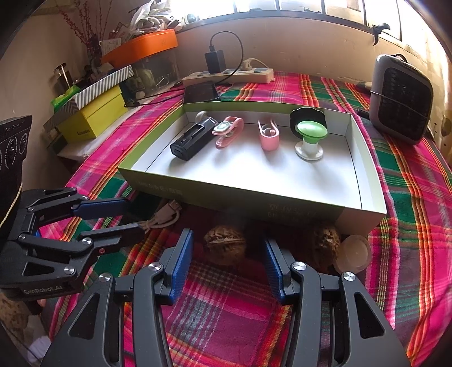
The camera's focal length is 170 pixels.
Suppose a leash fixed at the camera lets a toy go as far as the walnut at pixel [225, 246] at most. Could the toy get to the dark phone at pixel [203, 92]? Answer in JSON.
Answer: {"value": "no"}
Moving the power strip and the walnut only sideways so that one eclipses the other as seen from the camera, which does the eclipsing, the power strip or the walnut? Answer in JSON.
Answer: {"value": "the walnut"}
